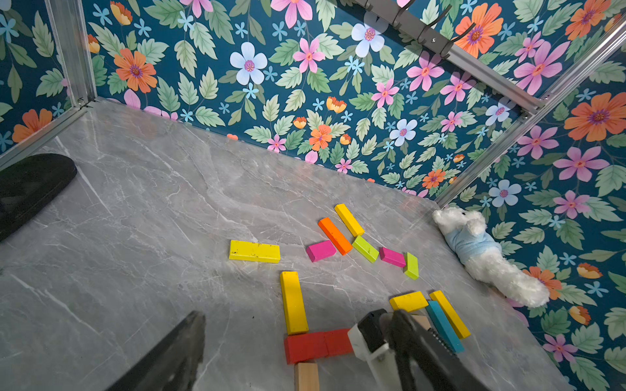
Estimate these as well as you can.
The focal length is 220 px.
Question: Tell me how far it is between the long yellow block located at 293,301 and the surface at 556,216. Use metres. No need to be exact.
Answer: Estimated: 0.75 metres.

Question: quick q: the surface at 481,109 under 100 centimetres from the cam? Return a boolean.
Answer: true

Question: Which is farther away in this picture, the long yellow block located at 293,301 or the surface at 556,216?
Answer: The surface at 556,216, it's more distant.

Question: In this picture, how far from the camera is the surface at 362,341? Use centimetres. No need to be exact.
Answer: Approximately 23 centimetres.

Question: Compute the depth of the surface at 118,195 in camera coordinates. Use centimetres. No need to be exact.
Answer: The surface at 118,195 sits about 37 centimetres away.

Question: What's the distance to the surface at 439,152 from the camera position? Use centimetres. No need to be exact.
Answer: 74 centimetres from the camera.

